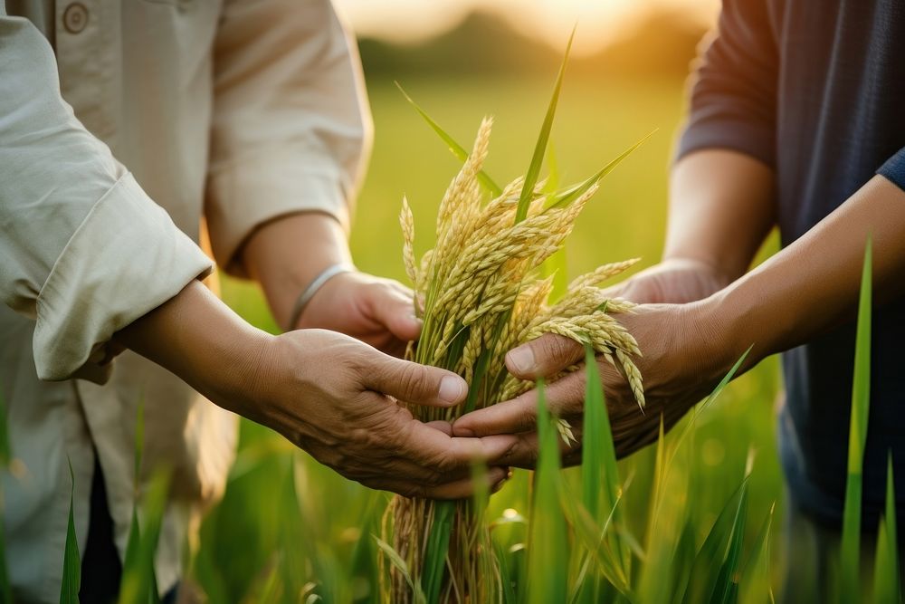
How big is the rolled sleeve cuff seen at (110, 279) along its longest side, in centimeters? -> About 12.8 centimeters
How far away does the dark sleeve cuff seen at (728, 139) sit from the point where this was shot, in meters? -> About 1.013 meters
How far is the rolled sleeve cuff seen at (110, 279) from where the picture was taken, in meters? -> About 0.741 meters
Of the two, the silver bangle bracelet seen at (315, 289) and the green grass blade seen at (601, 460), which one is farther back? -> The silver bangle bracelet
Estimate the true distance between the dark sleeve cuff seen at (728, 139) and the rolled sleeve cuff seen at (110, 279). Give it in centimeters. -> About 53.4 centimeters
